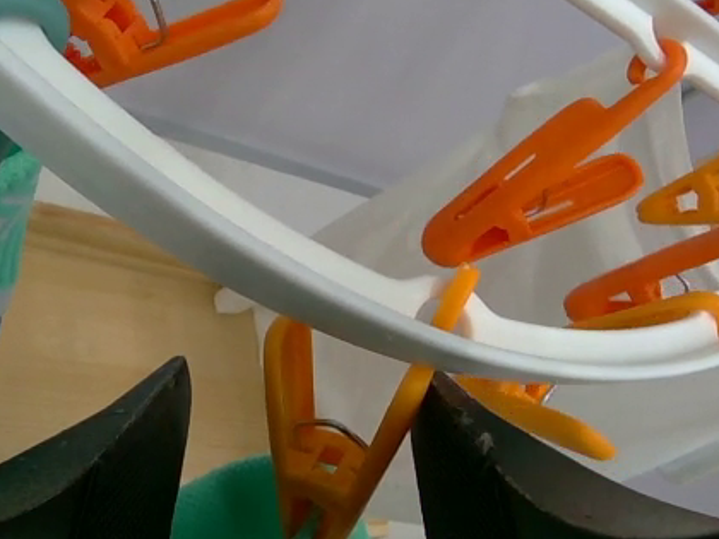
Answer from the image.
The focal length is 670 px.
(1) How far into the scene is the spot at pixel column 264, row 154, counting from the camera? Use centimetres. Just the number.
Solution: 71.9
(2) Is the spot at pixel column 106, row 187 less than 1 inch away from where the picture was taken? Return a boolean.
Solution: false
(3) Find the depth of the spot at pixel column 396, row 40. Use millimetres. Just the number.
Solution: 633
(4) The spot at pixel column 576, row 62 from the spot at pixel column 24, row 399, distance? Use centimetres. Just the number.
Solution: 61.2
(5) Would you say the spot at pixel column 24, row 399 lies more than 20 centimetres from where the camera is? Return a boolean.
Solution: true
